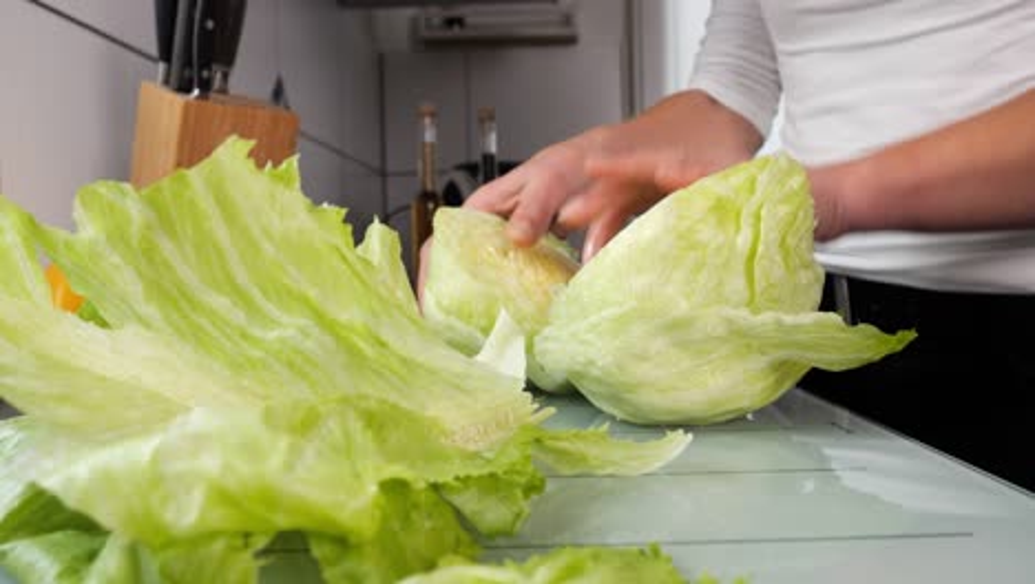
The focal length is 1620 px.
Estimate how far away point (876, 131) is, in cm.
118.9
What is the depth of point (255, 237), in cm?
66.0
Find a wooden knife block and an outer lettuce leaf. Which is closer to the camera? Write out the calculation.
Wooden knife block: pixel (204, 131), depth ≈ 119.3 cm
Outer lettuce leaf: pixel (268, 293), depth ≈ 66.4 cm
Comparison: 66.4 < 119.3
Answer: outer lettuce leaf
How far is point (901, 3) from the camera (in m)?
1.145
